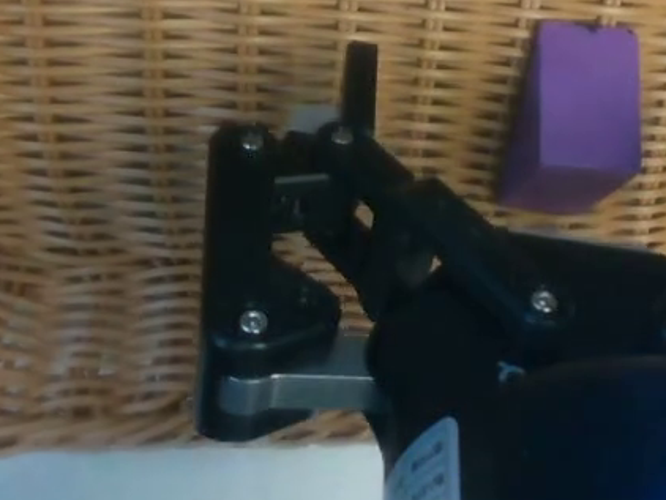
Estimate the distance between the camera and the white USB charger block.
White USB charger block not visible.
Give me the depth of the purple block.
About 0.265 m.
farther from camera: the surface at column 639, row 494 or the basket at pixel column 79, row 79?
The basket at pixel column 79, row 79.
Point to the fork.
Not visible.
